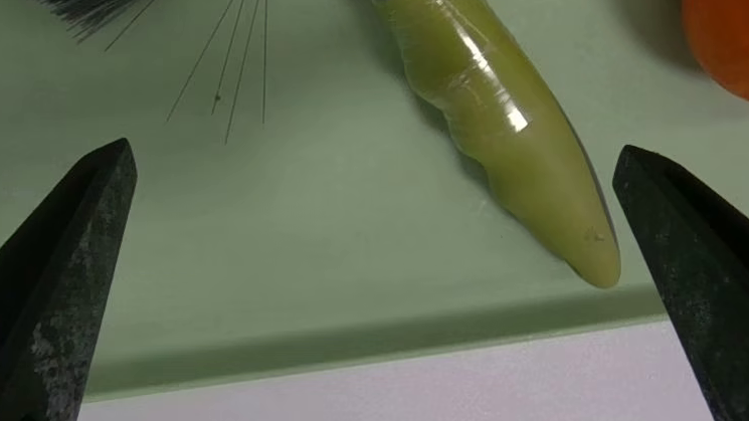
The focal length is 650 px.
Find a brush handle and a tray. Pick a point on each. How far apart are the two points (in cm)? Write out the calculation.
Brush handle: pixel (469, 68), depth ≈ 16.9 cm
Tray: pixel (326, 251), depth ≈ 20.7 cm
Offset in the image plane ≈ 6.4 cm
Depth offset = 20.7 − 16.9 = 3.8 cm
Distance = √(offset in the image plane² + depth offset²) = √(6.4² + 3.8²) = 7.4 cm
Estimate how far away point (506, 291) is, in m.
0.218
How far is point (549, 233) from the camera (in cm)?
18.9
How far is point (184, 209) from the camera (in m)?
0.199
